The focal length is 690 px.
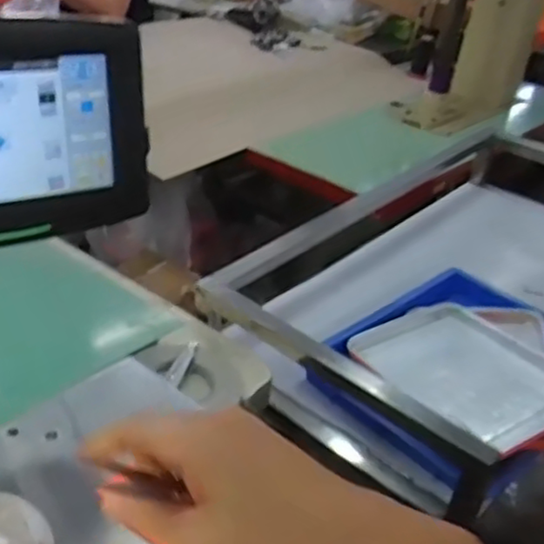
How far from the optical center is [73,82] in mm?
439

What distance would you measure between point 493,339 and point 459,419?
133 millimetres

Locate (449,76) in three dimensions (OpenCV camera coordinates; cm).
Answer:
(42.0, -46.6, 168.0)

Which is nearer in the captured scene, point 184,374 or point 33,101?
point 33,101

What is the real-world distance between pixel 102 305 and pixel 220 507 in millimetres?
436

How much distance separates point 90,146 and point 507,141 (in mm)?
1055

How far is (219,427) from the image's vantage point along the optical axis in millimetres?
296

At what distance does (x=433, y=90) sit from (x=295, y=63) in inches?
17.36

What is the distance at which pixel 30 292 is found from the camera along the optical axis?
0.685 metres

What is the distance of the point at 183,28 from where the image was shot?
2.078 m

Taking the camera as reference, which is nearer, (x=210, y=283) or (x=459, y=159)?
(x=210, y=283)

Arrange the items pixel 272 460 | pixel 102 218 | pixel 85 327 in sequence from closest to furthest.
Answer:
pixel 272 460
pixel 102 218
pixel 85 327

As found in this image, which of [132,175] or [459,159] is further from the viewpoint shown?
[459,159]

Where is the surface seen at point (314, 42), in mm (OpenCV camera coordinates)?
(115, -636, 1935)

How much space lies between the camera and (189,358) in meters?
0.767

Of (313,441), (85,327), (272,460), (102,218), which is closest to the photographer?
(272,460)

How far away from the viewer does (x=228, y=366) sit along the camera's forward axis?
780 mm

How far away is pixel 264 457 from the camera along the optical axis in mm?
296

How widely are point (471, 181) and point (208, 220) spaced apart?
0.563 metres

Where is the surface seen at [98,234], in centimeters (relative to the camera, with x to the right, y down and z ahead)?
(-33.7, -7.2, 131.9)

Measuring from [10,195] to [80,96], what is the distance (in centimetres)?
7.8

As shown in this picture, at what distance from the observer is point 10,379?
0.696 meters

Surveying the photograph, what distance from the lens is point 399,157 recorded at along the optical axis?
1.871m
